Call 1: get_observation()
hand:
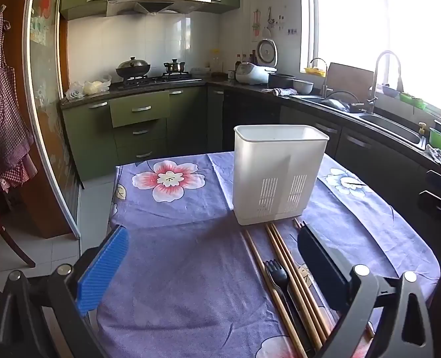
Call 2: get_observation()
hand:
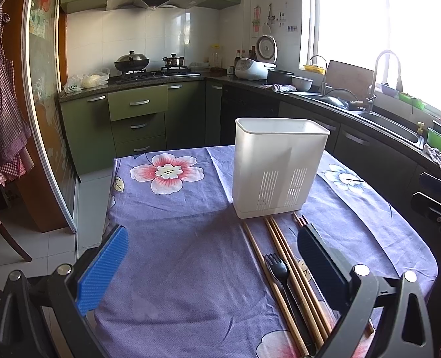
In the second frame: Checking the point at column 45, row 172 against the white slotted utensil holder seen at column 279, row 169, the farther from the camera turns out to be the point at column 45, row 172.
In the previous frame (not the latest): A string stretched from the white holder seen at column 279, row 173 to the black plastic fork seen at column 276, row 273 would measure 6 inches.
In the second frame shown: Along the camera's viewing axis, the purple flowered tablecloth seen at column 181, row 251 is 11 inches out.
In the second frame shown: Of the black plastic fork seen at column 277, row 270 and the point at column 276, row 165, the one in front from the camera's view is the black plastic fork seen at column 277, row 270.
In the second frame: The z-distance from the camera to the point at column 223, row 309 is 8 inches.
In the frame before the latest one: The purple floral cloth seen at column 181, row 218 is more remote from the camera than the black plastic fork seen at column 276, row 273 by 4 inches.
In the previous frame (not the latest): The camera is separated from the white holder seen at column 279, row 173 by 11 inches.
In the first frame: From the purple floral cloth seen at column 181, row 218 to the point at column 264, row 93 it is 40 inches.
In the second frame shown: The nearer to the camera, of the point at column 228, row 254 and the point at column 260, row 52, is the point at column 228, row 254.
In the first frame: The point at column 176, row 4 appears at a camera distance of 53 inches.
